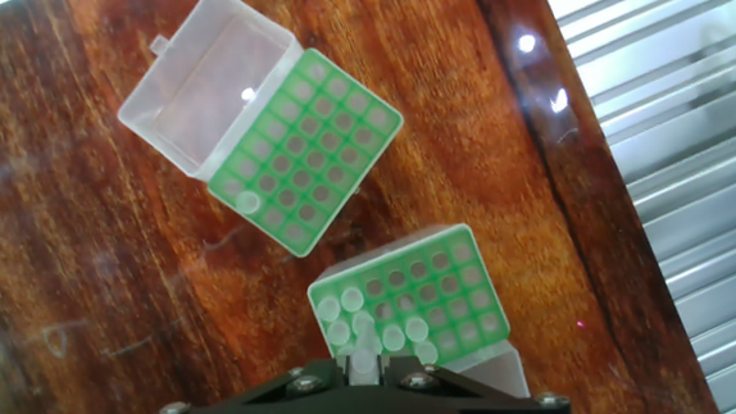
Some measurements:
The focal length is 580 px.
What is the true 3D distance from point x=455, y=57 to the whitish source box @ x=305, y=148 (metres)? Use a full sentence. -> Going straight from point x=455, y=57 to the whitish source box @ x=305, y=148 covers 0.207 metres.
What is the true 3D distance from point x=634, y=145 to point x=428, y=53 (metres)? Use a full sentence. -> Going straight from point x=634, y=145 to point x=428, y=53 covers 0.211 metres.
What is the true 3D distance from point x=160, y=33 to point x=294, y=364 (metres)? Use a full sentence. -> Going straight from point x=160, y=33 to point x=294, y=364 covers 0.327 metres.
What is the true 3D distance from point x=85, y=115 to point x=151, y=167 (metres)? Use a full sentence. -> Going straight from point x=85, y=115 to point x=151, y=167 covers 0.076 metres.
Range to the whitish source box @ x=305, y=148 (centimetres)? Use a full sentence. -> From where the picture was taken, the whitish source box @ x=305, y=148 is about 40.6 centimetres away.
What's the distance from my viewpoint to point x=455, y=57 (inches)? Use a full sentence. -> From the viewpoint of this photo, point x=455, y=57 is 21.2 inches away.
